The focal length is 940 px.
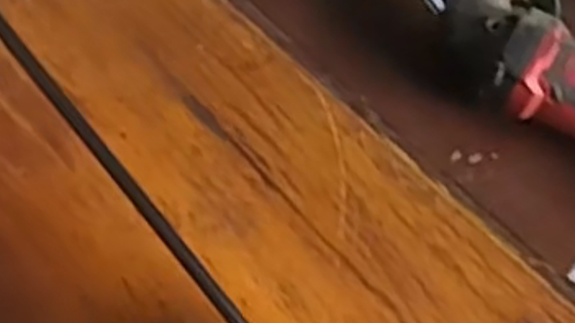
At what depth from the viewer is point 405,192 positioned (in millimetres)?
743

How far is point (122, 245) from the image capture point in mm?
707

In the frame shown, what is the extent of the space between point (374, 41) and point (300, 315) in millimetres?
243

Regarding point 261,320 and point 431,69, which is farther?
point 431,69

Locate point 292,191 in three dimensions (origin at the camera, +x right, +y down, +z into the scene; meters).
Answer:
(0.003, 0.023, 0.739)

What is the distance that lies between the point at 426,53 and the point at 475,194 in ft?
0.390

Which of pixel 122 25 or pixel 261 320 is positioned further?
pixel 122 25

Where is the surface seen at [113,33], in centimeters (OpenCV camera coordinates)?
(-15.1, -11.1, 80.6)

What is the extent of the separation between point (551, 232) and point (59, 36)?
43.0cm

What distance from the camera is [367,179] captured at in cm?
74.6

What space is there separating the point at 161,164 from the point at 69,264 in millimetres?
108

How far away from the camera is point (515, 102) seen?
0.733 metres

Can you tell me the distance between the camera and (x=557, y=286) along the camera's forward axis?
716mm

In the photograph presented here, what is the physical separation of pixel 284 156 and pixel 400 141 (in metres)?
0.095

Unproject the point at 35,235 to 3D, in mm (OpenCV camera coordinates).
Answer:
(-192, 57, 704)

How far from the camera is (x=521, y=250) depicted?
73.4cm

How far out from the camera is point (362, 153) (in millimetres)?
758

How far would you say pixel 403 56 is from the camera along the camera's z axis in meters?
0.787

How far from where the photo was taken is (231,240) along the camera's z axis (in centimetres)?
71.5

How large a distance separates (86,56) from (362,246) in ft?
0.936
